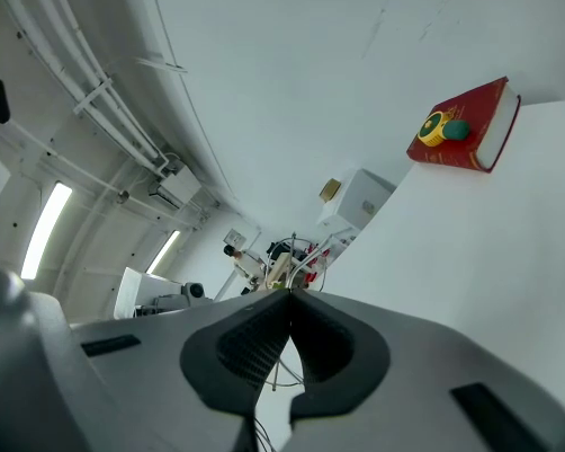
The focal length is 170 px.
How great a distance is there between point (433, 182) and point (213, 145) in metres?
1.92

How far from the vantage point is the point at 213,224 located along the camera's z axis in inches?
184.40

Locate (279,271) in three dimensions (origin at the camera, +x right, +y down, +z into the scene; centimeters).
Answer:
(-4.0, 61.8, 231.1)

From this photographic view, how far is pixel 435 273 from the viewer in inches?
8.07

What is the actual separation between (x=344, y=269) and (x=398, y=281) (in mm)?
243

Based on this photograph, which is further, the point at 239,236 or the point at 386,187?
the point at 239,236

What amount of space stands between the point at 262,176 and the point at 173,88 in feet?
3.83

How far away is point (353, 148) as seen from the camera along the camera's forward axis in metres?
0.69

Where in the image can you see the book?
(466, 126)

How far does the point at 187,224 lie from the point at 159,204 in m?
1.26

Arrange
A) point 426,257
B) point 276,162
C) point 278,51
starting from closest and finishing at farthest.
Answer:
1. point 426,257
2. point 278,51
3. point 276,162

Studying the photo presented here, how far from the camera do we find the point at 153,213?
3009 millimetres

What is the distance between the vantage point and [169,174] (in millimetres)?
2348

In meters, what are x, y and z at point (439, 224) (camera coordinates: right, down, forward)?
(0.281, 0.006, 0.237)

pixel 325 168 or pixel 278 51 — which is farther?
pixel 325 168

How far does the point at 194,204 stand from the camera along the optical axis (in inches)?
151.88

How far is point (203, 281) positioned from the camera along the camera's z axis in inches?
173.45

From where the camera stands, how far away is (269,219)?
3008 millimetres
